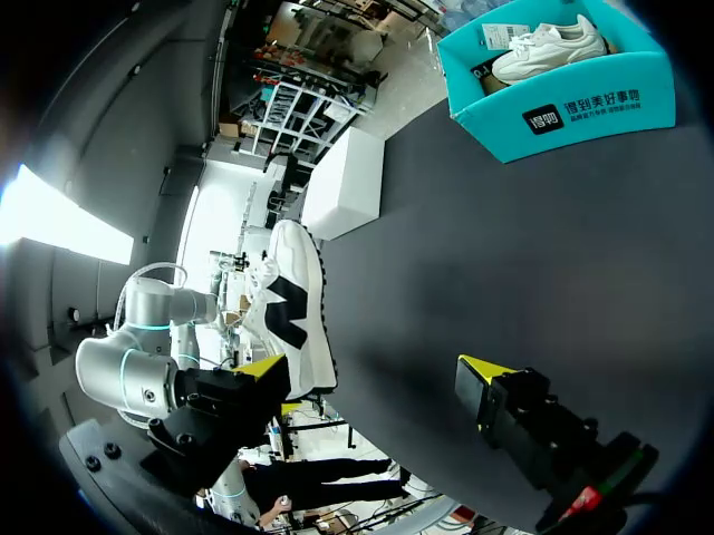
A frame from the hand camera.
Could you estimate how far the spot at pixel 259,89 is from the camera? The spot at pixel 259,89 sits about 2218 mm away.
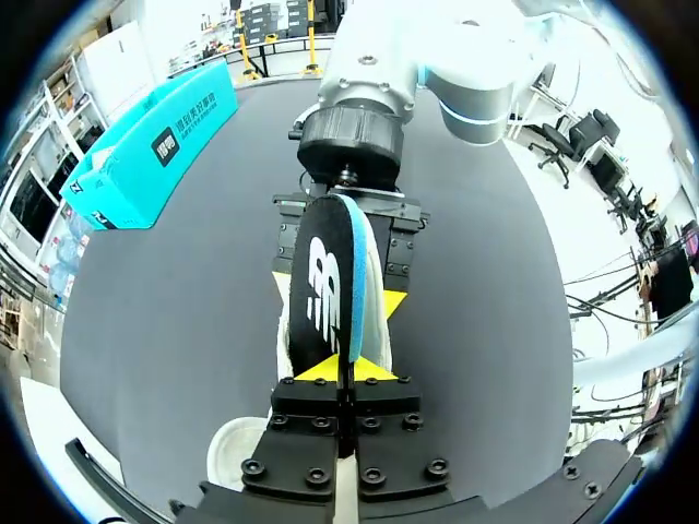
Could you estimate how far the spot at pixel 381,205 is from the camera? The spot at pixel 381,205 sits about 175 mm away.
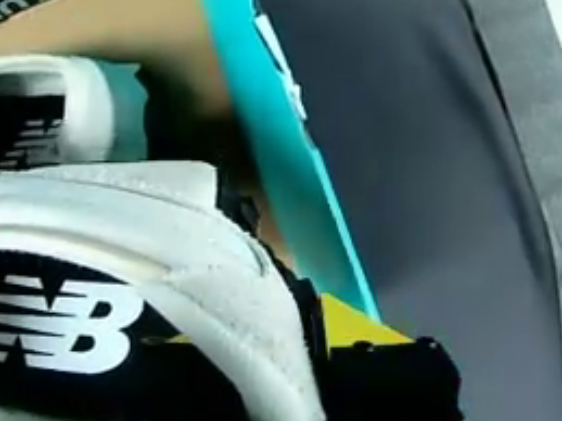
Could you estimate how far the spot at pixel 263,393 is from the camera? The spot at pixel 263,393 sits about 77 mm away.
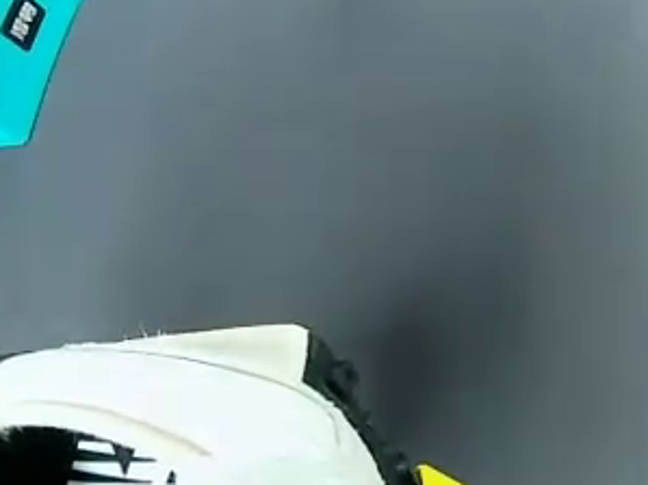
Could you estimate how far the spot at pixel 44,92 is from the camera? The spot at pixel 44,92 sits about 454 mm away.
